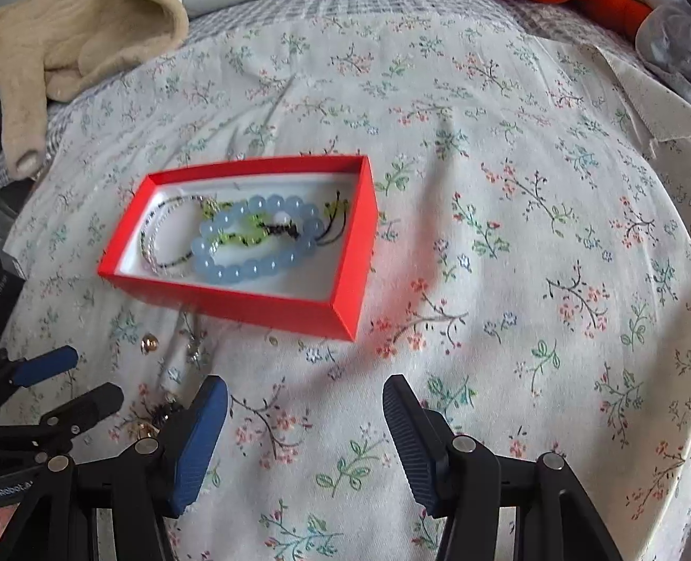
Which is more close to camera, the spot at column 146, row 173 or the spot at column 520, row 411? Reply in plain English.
The spot at column 520, row 411 sits closer.
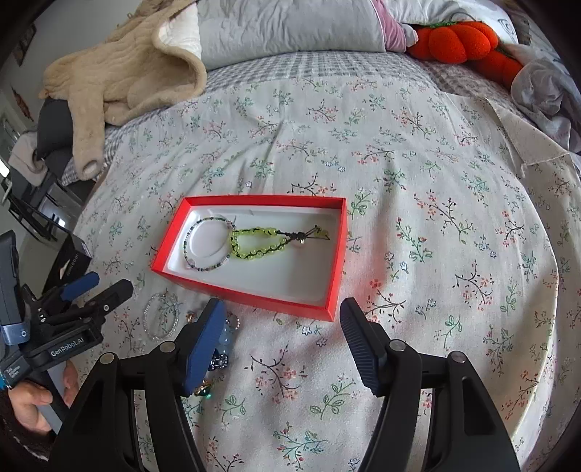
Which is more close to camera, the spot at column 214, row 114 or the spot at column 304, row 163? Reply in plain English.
The spot at column 304, row 163 sits closer.
